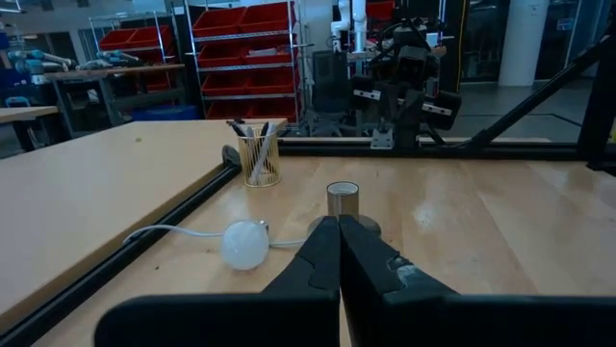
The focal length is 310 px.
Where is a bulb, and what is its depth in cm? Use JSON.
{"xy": [244, 246], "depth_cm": 36.2}
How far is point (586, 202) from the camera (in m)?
0.488
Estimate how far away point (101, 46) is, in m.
3.721
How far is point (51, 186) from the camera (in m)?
0.678
